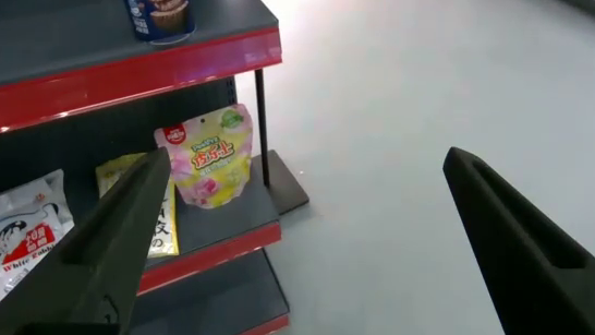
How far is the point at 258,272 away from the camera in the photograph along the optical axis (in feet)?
3.473

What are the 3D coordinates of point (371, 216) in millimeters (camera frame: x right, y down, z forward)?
(268, 181, 1322)

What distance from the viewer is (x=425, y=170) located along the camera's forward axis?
1.477 m

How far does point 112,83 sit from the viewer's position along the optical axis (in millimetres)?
336

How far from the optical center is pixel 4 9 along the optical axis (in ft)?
1.332

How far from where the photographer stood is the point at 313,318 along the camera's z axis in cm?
109.0

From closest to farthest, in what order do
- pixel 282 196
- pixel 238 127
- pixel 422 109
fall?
pixel 238 127, pixel 282 196, pixel 422 109

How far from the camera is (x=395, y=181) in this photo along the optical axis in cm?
142.9

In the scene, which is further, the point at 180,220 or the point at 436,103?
the point at 436,103

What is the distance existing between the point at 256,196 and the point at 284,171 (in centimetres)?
63.9

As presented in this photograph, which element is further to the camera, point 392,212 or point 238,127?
point 392,212

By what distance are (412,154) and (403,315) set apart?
2.201ft

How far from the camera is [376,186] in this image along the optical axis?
1.411 metres

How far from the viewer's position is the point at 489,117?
1700mm

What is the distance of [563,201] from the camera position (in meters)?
1.445

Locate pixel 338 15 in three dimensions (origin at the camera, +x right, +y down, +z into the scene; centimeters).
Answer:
(23.3, -86.8, 208.5)

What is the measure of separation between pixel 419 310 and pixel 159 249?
85.3cm

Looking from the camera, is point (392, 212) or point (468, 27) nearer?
point (392, 212)

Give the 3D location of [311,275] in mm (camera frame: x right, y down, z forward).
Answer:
(44, 354, 1170)

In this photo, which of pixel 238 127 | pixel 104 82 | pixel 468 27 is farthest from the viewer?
pixel 468 27

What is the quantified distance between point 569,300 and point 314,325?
1.100 meters

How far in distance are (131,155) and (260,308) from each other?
21.45 inches

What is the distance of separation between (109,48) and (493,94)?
6.118 ft
